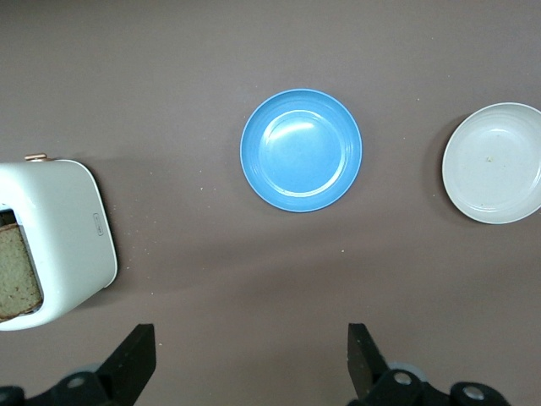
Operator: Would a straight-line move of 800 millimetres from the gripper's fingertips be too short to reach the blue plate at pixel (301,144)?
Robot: no
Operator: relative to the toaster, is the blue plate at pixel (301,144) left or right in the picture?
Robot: right
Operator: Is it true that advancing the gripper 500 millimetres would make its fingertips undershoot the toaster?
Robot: no
